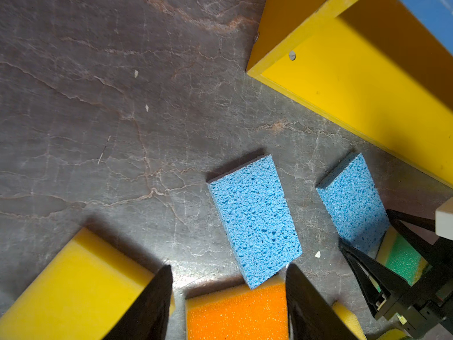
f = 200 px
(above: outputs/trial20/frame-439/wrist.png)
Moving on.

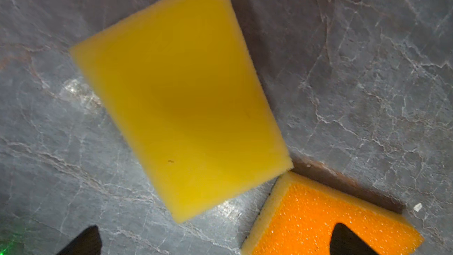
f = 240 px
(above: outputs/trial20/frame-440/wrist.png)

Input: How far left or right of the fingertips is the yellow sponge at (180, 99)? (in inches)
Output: left by 0.6
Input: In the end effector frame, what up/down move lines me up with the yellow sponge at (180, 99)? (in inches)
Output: up by 1.6
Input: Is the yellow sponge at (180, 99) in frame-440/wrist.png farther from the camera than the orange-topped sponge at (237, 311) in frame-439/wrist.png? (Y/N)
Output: N
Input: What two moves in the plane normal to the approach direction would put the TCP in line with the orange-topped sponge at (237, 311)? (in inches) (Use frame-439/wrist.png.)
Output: right by 0.4 / down by 5.1
